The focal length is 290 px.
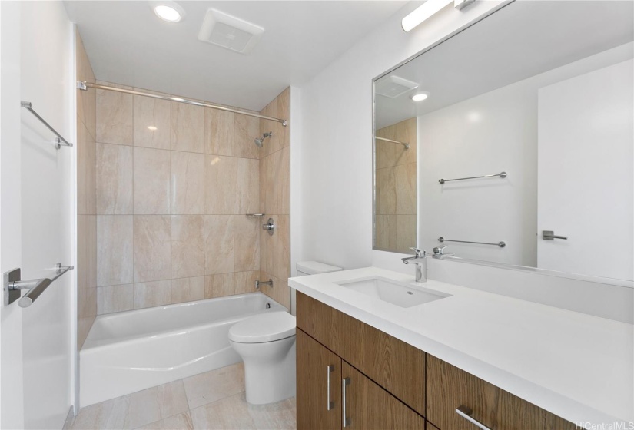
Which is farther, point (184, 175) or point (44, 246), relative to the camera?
point (184, 175)

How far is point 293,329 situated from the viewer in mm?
1827

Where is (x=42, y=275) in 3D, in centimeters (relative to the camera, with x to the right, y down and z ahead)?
(-118, 26, 123)

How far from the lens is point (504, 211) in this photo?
113cm

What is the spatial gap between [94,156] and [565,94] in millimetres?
3005

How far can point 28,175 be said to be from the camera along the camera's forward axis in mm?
1099

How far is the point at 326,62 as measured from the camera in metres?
2.13

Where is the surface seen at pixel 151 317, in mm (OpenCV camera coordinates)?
(-1473, 915, 2551)

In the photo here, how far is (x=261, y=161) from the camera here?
3.15 metres

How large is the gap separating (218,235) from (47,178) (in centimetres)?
172

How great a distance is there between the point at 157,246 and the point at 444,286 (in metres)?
2.51

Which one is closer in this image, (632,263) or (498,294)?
(632,263)

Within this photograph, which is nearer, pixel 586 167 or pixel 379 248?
pixel 586 167

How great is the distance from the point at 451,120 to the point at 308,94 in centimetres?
144

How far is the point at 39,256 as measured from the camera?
1205mm

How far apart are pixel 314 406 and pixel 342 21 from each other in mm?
2016

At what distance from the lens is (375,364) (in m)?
0.93

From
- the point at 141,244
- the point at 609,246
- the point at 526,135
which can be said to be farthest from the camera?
the point at 141,244

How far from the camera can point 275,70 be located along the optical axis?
225 cm

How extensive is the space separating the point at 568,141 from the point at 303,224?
1892mm

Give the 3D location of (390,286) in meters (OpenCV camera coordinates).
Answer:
(0.37, 0.36, 1.44)

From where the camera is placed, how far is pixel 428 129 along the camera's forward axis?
1.45 metres

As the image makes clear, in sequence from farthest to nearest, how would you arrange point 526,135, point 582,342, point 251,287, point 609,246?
point 251,287
point 526,135
point 609,246
point 582,342
